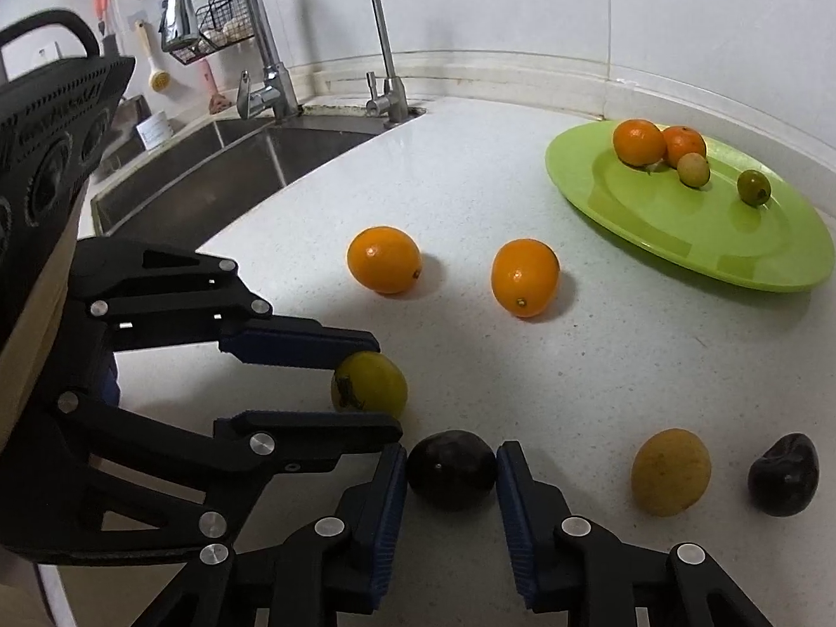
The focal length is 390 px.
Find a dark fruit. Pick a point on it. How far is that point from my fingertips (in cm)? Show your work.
Where the fingertips would meet: at (453, 456), depth ~ 12.9 cm
Dark fruit: at (450, 468), depth ~ 11.0 cm
Forward = object depth - fingertip depth = 11.0 - 12.9 = -1.9 cm
Right of the fingertips ~ -0.1 cm
Down from the fingertips ~ -0.2 cm
Straight-line distance = sqrt(forward**2 + right**2 + down**2) = sqrt((-1.9)**2 + (-0.1)**2 + (-0.2)**2) = 1.9 cm
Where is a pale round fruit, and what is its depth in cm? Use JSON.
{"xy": [672, 468], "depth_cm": 10.0}
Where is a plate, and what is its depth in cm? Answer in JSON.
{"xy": [774, 248], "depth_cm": 17.8}
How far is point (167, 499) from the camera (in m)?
0.070
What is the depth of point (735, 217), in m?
0.205
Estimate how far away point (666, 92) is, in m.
0.275
